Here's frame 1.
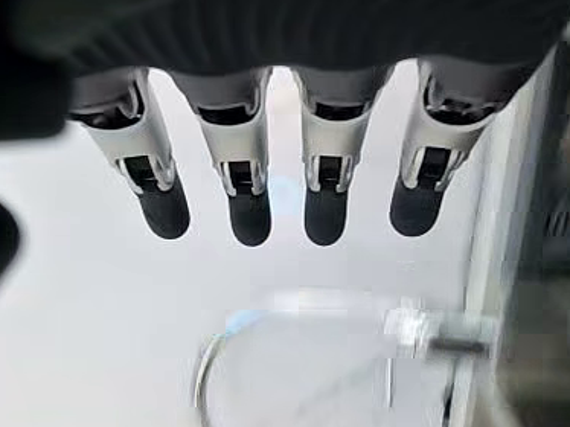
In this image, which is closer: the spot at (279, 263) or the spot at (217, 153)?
the spot at (217, 153)
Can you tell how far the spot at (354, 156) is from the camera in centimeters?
14.7 centimeters
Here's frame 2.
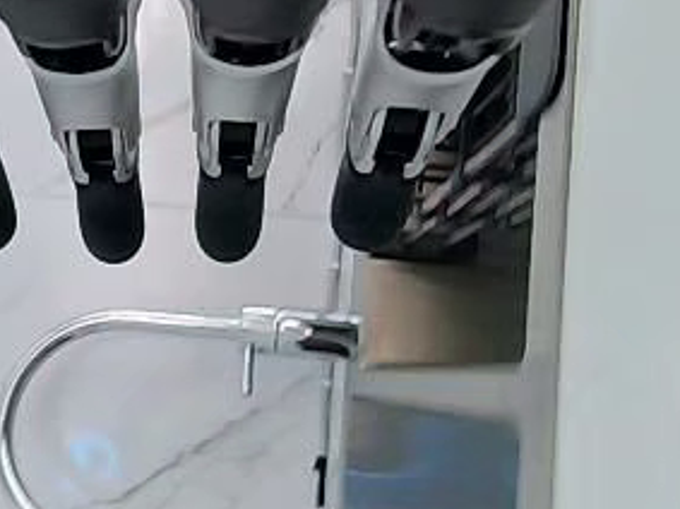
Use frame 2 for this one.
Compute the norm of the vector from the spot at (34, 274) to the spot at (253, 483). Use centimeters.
23.9 centimeters
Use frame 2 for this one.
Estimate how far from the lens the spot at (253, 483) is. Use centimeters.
58.6 centimeters
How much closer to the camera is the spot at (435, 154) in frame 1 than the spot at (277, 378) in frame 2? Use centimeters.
46.2 centimeters
